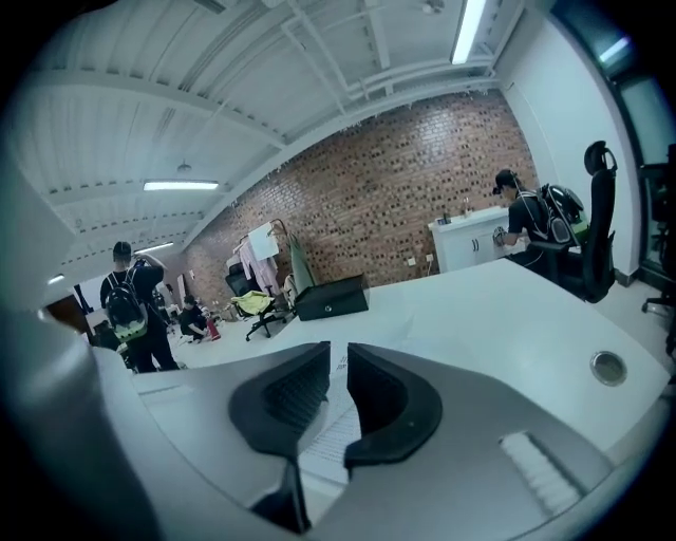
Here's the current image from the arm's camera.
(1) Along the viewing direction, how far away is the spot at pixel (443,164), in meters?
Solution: About 1.57 m.
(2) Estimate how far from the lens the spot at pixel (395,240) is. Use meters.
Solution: The camera is 2.04 m from the spot at pixel (395,240).
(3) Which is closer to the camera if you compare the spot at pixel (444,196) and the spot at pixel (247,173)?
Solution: The nearer one is the spot at pixel (444,196).
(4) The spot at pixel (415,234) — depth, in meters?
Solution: It's roughly 1.93 m from the lens.
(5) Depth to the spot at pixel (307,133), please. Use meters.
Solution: I'd say 1.98 m.
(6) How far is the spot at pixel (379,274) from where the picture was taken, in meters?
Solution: Its depth is about 2.24 m.
